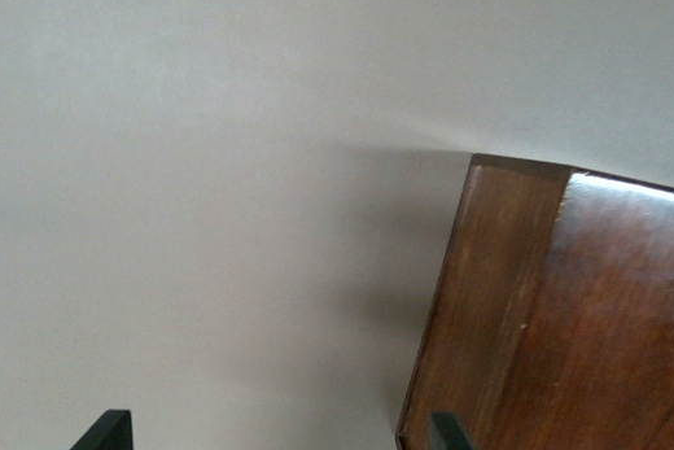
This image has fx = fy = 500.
1. Is the box located at (580, 358) sitting left or right of the fingertips?
right
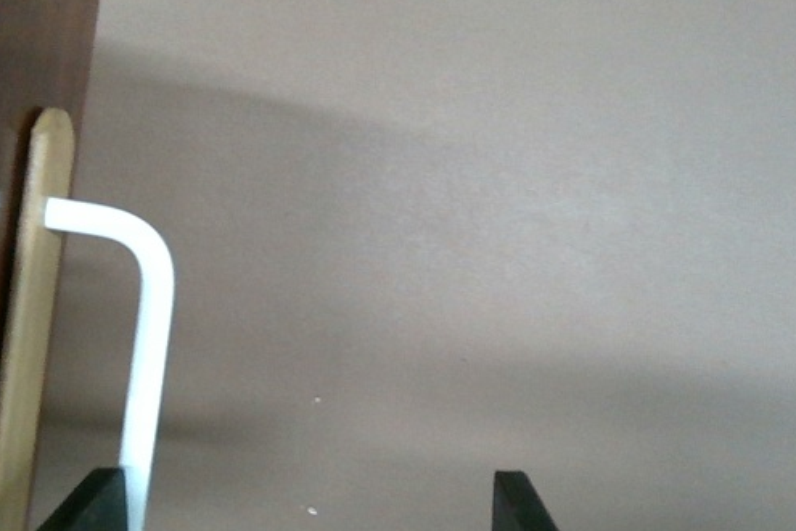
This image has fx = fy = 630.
2. Is the white handle located at (143, 359) sitting left or right of the fingertips?
left
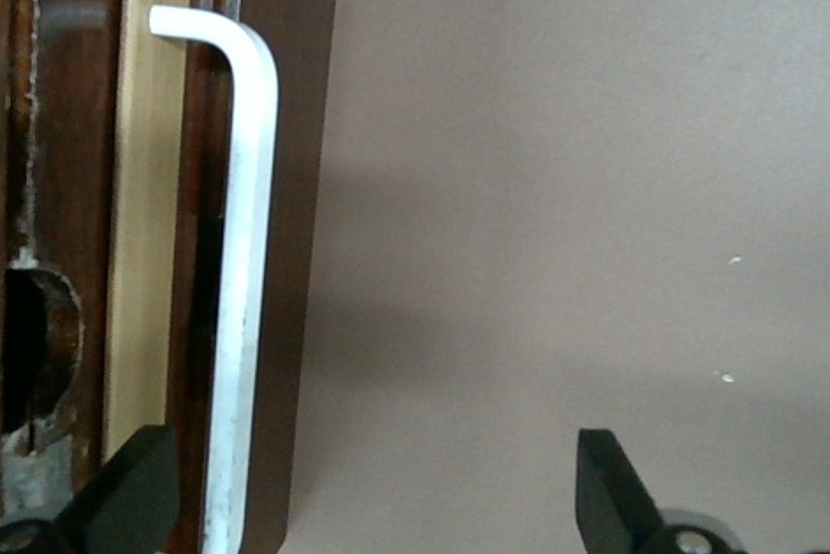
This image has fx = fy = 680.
3. Is the drawer located at (71, 182) sitting left or right of the fingertips?
left
